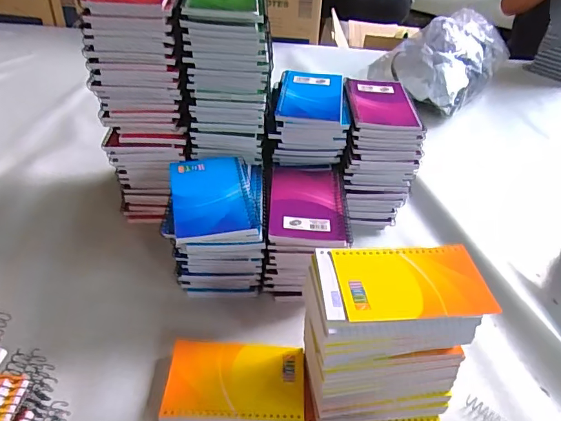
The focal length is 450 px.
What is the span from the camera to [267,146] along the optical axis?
0.579m

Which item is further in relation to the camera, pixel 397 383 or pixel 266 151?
pixel 266 151

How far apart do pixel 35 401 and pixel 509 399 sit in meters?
0.443

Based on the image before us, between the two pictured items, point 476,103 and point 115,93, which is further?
point 476,103

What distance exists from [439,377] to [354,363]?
0.100 metres

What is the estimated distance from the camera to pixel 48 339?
48.4cm

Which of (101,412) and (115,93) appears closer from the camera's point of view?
(101,412)

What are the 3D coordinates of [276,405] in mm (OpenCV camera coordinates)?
(-3, 183, 429)

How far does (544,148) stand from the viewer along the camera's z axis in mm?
940

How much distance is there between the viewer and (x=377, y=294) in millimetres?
371

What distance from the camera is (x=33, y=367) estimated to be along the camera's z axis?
0.361 m

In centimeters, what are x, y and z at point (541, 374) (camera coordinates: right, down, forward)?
(28.5, 17.9, 47.9)

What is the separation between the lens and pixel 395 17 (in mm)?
2303

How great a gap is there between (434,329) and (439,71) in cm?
70.1

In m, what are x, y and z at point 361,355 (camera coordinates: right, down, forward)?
(0.067, 0.118, 0.368)

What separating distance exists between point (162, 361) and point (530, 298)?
445 millimetres

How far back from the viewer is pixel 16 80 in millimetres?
937

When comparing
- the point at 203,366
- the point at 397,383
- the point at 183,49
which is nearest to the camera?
the point at 397,383

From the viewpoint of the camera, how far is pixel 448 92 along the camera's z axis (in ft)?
2.969

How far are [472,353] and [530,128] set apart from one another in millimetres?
663

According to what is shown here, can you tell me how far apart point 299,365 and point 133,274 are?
0.238m

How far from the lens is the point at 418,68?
3.043ft

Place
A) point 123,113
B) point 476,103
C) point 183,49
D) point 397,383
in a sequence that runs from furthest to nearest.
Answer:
point 476,103
point 123,113
point 183,49
point 397,383
